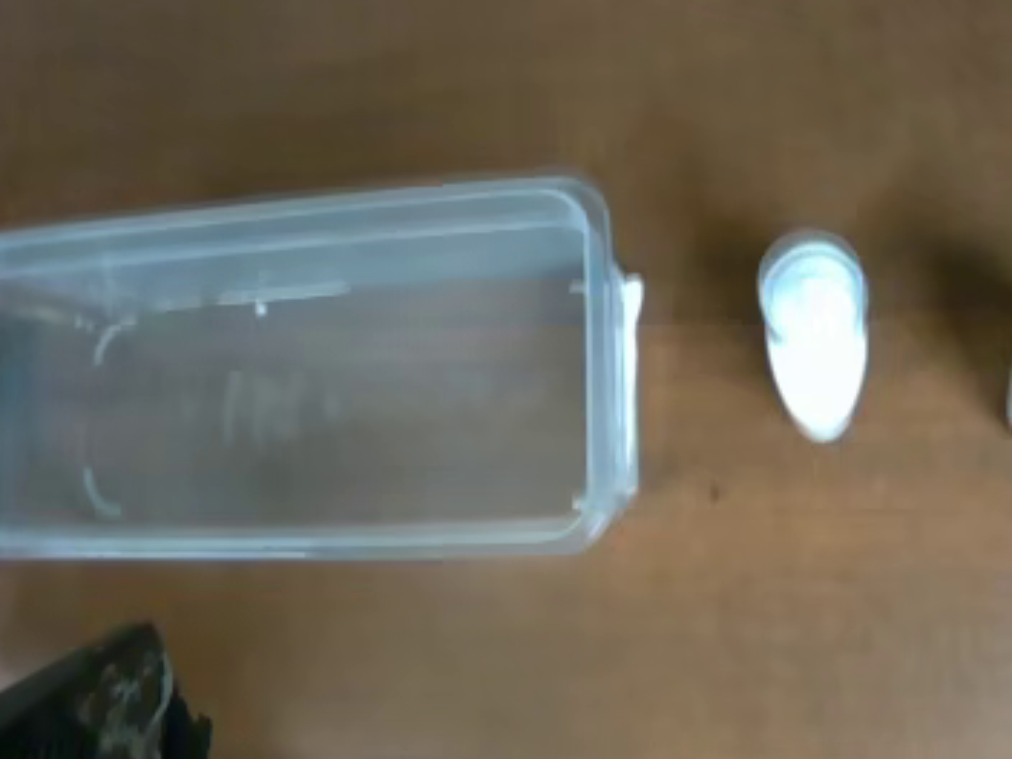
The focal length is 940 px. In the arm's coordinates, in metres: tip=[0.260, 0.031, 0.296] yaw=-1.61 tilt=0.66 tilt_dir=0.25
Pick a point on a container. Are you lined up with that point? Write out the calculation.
Container: pixel (311, 378)
Going straight down, the gripper lands at: (780, 564)
Error right in the image ≈ -0.225 m
Error up in the image ≈ 0.085 m
Image right, in the arm's axes = (cos(yaw), sin(yaw)) = (cos(-1.61), sin(-1.61)) = (-0.039, -0.999)
Image up, in the arm's axes = (-sin(yaw), cos(yaw)) = (0.999, -0.039)
Move = error right × image right + error up × image up = -0.225 × (-0.039, -0.999) + 0.085 × (0.999, -0.039) = (0.094, 0.221) m
New position = tip + move = (0.260, 0.031) + (0.094, 0.221) = (0.354, 0.252) m
Distance to move = √(0.094² + 0.221²) = 0.240 m
Lined up (within 0.02 m)? 0.240 ≥ 0.02, so no
